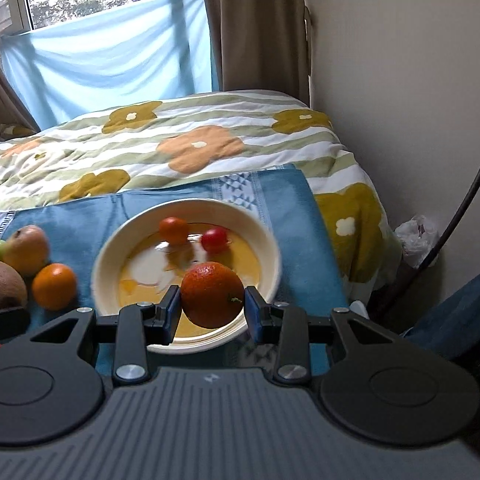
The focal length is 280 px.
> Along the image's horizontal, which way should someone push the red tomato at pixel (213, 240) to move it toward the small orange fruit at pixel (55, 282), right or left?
Left.
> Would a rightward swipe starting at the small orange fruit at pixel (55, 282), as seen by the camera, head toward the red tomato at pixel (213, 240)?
Yes.
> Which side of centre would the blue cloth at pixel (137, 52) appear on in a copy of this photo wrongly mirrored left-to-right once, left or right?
Right.
